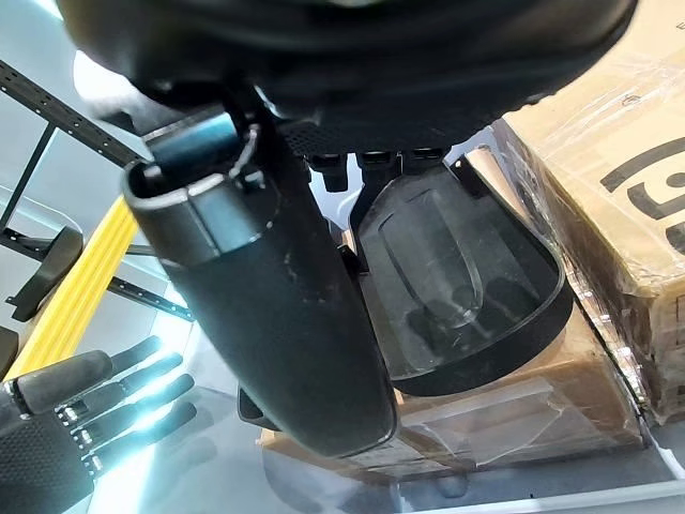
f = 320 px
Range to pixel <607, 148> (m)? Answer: 0.199 m, roughly.
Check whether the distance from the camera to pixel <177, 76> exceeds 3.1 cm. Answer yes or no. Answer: yes
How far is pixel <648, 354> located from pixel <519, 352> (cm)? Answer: roughly 7.7 cm
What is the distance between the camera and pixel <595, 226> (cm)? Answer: Its depth is about 18.0 cm.
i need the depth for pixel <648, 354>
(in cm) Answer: Roughly 18.3 cm from the viewpoint.
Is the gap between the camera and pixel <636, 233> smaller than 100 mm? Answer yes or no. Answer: no
